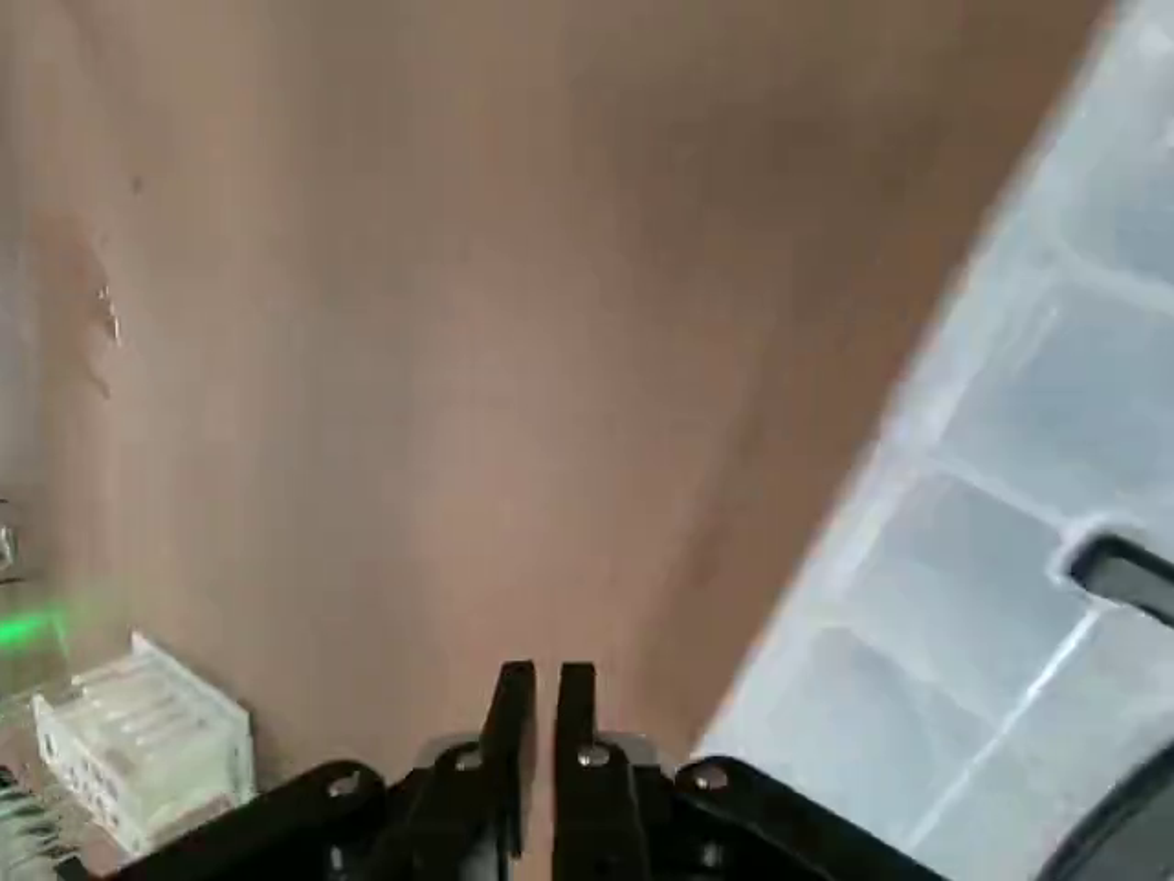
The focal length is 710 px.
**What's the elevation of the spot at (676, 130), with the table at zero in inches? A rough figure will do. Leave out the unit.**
0

